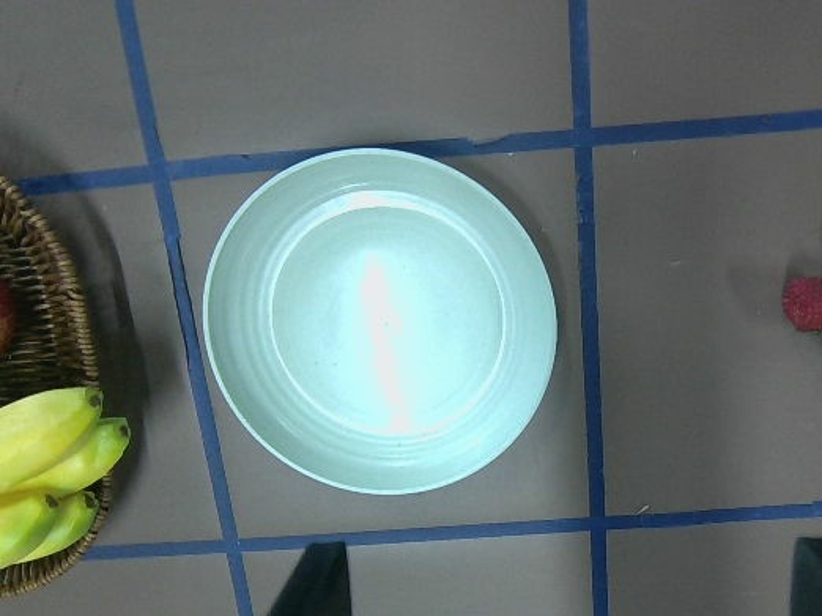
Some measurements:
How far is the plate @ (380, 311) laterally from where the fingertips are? About 9.7cm left, I think.
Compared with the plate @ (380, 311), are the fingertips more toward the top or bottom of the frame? The fingertips are closer to the bottom edge than the plate @ (380, 311).
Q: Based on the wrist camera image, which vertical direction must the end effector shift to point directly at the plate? Up in the wrist-cam view.
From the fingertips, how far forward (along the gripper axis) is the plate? Roughly 27.4cm ahead of the tips.
